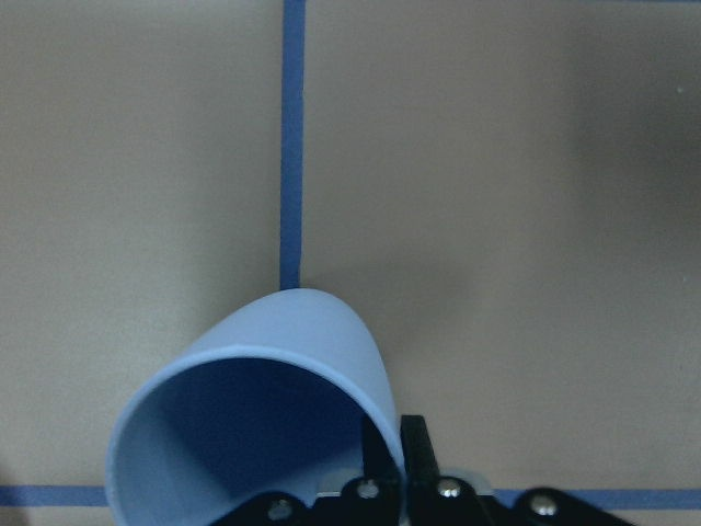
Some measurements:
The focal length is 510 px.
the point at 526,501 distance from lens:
10.7cm
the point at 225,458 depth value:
17.3cm
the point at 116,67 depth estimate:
22.1cm
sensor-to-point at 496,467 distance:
23.1cm
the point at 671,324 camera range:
22.5cm
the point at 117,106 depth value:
22.3cm
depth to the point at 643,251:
22.3cm
